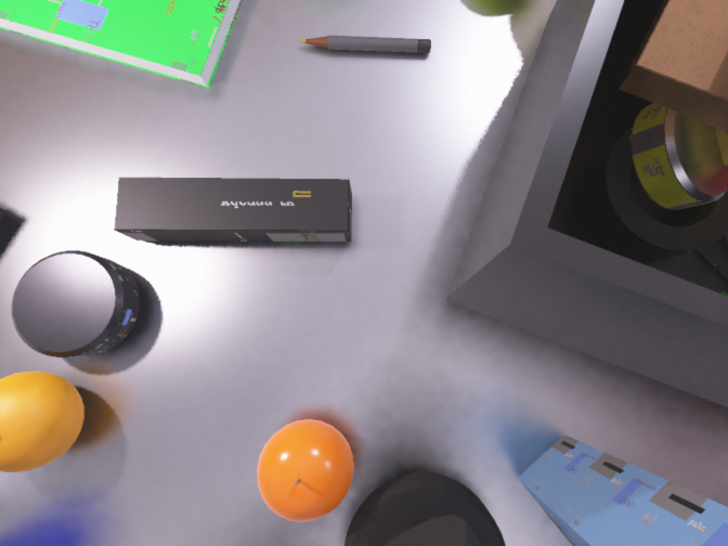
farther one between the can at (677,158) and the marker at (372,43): The marker.
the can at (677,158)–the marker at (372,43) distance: 0.28m.
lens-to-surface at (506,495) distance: 0.40m.
